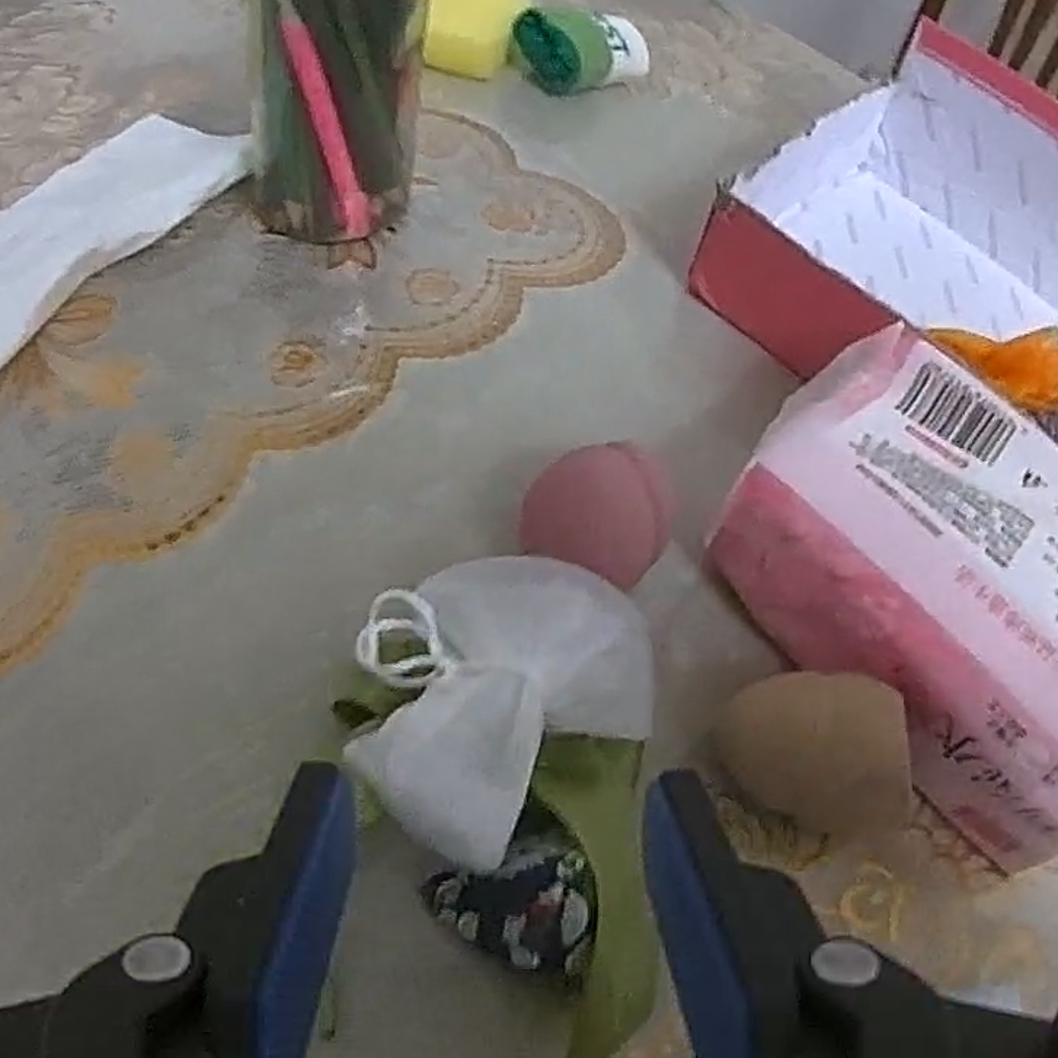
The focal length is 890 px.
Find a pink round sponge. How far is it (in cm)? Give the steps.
Pixel: (595, 515)
Edge pixels: (533, 481), (670, 534)
Span in the image = sqrt((670 - 533)^2 + (534 - 481)^2) = 147 px
Actual span: about 3.8 cm
Distance = focal length * actual span / span in the image = 890 * 3.8 / 147 = 23.0 cm
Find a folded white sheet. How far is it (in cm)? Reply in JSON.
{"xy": [35, 268], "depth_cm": 26.3}
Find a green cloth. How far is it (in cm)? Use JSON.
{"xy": [610, 923], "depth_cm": 17.0}
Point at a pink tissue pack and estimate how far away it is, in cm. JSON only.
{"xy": [952, 559], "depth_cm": 20.1}
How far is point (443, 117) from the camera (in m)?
0.364
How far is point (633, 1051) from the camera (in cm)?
18.7
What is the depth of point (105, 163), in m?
0.320
